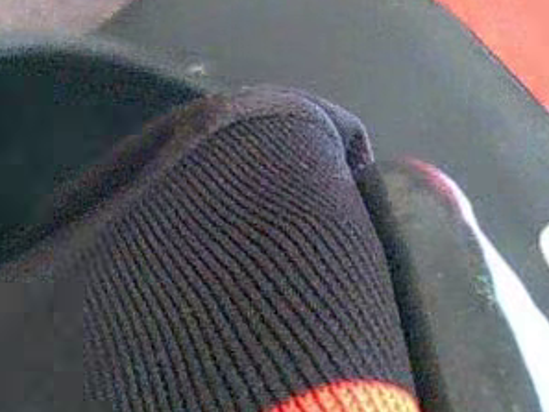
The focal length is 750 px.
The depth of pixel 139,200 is 3 inches.
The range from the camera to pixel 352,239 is 3 inches.
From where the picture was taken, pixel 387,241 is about 3 inches away.
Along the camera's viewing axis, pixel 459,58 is 17 inches out.
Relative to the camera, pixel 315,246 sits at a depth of 3 inches.
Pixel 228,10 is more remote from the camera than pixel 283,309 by 15 inches.
